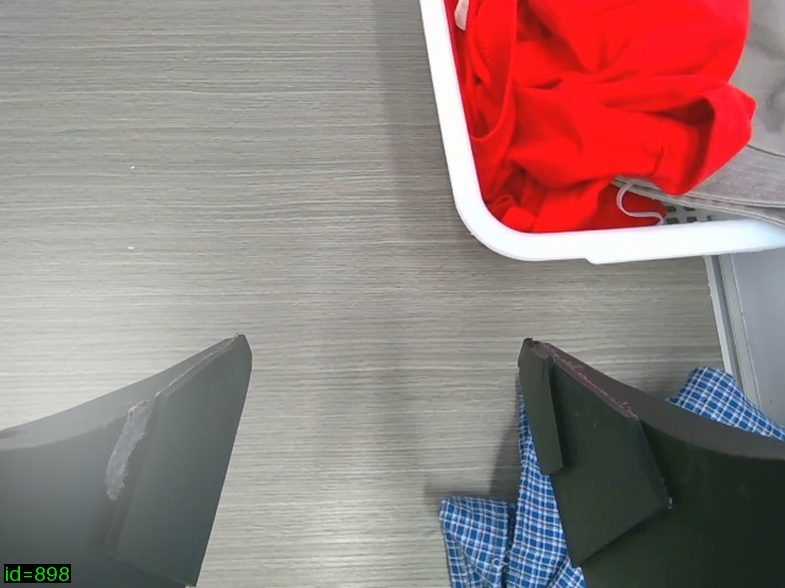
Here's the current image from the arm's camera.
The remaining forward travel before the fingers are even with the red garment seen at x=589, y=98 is 151 millimetres.
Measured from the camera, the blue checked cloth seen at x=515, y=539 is 258 millimetres away.
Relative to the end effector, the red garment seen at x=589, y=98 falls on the right.
